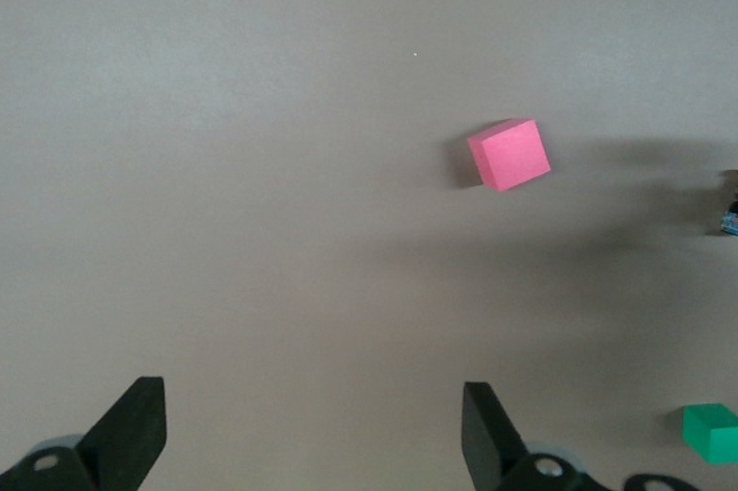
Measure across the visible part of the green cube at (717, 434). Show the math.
Real size: about 7.3 cm
Edge pixels: (717, 404), (717, 462)
Size in pixels = 462 - 404 = 58 px
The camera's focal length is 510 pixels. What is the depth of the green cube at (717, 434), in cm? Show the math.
Distance = focal length * real size / size in pixels = 510 * 7.3 / 58 = 64.2 cm
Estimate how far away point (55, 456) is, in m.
0.103
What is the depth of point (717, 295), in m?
0.632
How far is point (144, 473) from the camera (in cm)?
13.5
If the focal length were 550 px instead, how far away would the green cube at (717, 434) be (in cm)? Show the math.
Distance = focal length * real size / size in pixels = 550 * 7.3 / 58 = 69.2 cm
